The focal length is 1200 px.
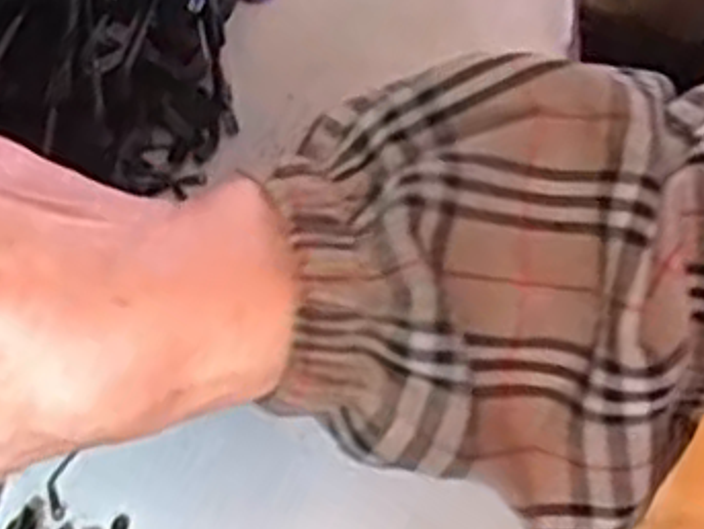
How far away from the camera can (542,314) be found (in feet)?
0.961

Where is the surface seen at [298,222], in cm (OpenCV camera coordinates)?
(-1.3, -1.0, 27.9)

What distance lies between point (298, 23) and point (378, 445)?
195 millimetres

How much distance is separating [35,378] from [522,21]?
9.63 inches

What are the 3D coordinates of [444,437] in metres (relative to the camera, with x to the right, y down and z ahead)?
(0.020, 0.039, 0.276)

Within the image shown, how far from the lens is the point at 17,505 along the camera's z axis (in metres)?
0.330

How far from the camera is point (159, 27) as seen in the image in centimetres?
38.8

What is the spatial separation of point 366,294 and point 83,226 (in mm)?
68

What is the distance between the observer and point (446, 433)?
0.905 feet

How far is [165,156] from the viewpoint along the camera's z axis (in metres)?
0.391

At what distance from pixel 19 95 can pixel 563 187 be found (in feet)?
0.593

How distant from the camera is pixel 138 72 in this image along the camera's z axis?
37.7 cm

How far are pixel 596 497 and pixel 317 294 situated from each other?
0.089 meters

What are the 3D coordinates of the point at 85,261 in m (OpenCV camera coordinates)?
(-0.060, -0.001, 0.269)

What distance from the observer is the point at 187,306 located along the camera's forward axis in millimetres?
270

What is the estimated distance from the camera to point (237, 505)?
339 millimetres

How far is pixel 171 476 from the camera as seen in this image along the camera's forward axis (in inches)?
13.42

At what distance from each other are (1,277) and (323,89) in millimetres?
176
